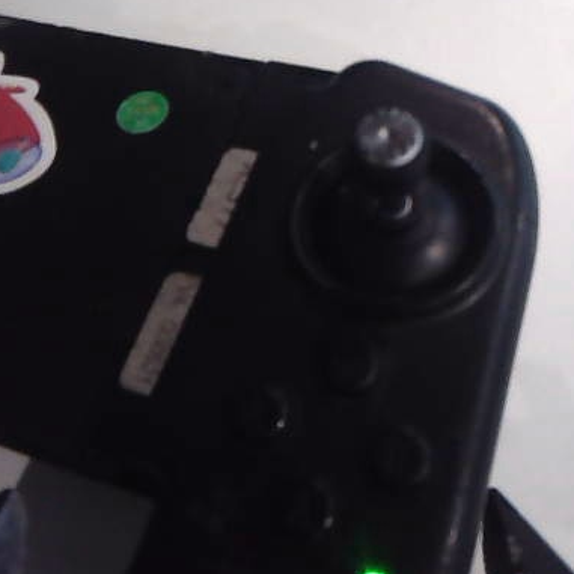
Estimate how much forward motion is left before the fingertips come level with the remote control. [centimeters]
Around 2.2 cm forward.

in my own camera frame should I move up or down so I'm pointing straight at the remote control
Move the hand up.

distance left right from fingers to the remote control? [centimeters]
Something like 0.6 cm left.

